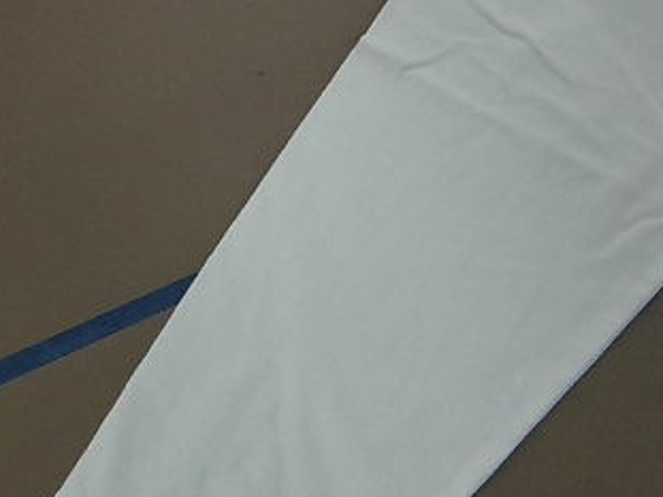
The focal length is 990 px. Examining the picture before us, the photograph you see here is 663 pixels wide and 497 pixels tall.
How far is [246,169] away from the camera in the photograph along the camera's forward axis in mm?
455

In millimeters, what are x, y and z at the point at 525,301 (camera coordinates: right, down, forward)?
(88, 24, 466)

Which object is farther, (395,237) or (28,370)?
(395,237)

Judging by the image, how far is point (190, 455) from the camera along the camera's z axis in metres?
0.423

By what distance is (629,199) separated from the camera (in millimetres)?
487

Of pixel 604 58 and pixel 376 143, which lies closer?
pixel 376 143

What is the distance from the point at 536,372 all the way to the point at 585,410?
0.028 m

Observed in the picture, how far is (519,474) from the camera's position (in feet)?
1.474

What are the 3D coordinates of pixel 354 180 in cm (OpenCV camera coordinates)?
(1.1, -3.2, 46.3)

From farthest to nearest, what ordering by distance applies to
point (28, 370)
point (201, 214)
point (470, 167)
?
point (470, 167) > point (201, 214) > point (28, 370)

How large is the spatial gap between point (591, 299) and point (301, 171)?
0.146 m

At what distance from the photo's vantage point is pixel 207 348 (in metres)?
0.434

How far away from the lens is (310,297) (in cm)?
44.7

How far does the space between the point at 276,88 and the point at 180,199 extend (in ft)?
0.234

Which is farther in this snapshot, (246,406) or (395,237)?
(395,237)

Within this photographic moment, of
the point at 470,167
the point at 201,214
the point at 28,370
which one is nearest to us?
the point at 28,370

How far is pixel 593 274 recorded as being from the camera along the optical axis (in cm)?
47.5

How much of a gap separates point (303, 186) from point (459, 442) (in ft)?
0.434

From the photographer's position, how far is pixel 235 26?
18.45 inches

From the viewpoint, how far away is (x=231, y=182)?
45.2 centimetres

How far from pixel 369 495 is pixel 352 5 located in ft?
0.754

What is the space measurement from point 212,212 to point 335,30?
0.361 ft

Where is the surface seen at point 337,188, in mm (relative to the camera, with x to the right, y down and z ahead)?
(3, -28, 461)
